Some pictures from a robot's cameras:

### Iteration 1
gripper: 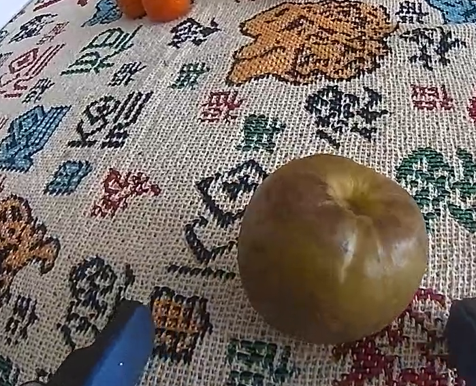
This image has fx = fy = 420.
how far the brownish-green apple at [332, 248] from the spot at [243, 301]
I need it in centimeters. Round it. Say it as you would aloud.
five centimetres

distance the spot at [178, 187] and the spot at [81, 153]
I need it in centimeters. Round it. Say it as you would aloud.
six centimetres

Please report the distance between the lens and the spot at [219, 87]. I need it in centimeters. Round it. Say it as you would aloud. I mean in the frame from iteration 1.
twenty centimetres

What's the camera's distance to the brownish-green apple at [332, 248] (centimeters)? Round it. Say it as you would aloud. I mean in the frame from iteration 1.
nine centimetres


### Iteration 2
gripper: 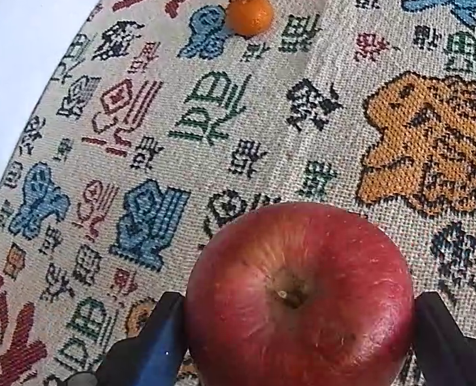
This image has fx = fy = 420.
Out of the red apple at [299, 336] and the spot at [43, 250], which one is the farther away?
the spot at [43, 250]

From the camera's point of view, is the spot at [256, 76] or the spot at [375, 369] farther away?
the spot at [256, 76]

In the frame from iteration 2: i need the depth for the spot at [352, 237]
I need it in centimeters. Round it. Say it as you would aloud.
ten centimetres

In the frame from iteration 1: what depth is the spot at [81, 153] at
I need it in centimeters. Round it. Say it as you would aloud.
nineteen centimetres

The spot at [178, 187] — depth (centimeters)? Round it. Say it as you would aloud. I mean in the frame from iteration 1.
sixteen centimetres

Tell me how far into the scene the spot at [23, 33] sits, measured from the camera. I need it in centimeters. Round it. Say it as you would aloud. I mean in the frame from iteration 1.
thirty-two centimetres

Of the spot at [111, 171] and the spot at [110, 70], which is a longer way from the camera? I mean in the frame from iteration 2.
the spot at [110, 70]

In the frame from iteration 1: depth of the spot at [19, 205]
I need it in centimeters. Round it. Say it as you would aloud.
eighteen centimetres

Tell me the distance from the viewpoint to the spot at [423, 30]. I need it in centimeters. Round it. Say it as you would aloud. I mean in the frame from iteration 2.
twenty-three centimetres

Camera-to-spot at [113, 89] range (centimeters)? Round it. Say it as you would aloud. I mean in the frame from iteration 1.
twenty-two centimetres

